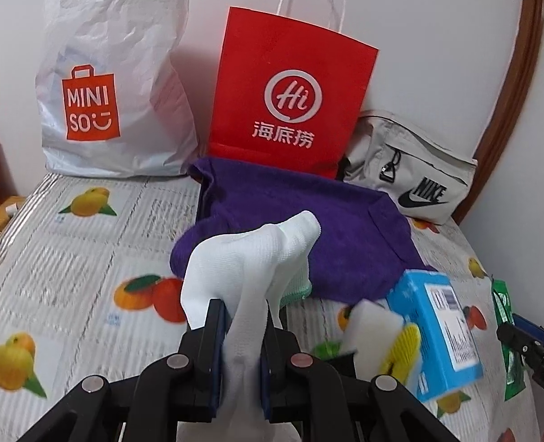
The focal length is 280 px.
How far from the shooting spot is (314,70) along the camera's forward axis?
0.359 m

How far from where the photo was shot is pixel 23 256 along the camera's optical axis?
0.225 metres

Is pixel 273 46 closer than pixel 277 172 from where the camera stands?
Yes

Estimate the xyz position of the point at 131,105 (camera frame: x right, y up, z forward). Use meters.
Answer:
(-0.164, 0.143, 0.280)

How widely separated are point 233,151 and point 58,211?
0.285m

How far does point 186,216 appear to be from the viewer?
357mm

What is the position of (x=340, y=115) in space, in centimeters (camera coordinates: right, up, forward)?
(11.2, 16.7, 40.8)

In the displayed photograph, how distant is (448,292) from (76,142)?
1.755ft

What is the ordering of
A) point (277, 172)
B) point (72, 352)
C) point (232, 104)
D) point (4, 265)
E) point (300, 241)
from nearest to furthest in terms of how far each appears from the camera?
1. point (300, 241)
2. point (72, 352)
3. point (4, 265)
4. point (232, 104)
5. point (277, 172)

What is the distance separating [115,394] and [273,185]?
406 mm

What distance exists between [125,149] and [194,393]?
1.140 ft

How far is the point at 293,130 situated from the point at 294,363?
15.48 inches

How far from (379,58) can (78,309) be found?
64.1 centimetres

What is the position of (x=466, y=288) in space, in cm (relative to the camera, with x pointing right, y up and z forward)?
(38.0, -11.9, 42.4)

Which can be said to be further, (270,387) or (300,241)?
(300,241)

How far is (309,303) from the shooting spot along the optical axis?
0.306 meters

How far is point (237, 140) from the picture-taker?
42.8 cm

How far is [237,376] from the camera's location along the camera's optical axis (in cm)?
8.6

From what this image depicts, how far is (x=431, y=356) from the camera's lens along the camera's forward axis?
0.771 ft

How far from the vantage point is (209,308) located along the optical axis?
0.341 feet

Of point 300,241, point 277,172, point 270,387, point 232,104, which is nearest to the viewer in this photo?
point 270,387

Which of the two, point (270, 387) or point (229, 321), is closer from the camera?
point (270, 387)

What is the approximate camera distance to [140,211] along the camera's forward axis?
1.110 ft
